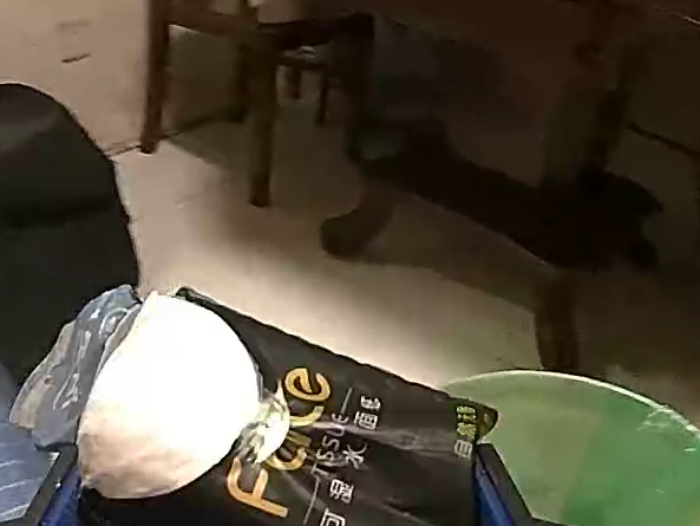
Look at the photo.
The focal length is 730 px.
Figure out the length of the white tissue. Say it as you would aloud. Three centimetres.
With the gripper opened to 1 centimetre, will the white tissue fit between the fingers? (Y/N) N.
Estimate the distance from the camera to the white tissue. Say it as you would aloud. Eleven centimetres.
